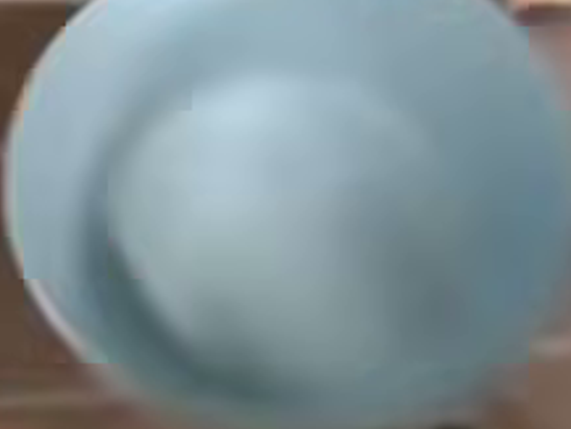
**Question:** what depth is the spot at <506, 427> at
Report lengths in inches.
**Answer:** I'd say 12.4 inches.

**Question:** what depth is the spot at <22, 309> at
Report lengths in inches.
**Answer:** I'd say 9.5 inches.

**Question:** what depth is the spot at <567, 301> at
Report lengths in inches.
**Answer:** I'd say 12.3 inches.

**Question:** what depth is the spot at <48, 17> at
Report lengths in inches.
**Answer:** I'd say 8.8 inches.

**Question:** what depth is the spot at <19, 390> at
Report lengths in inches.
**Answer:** I'd say 9.7 inches.

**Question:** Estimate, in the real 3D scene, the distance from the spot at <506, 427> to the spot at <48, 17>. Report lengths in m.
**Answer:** Around 0.211 meters.

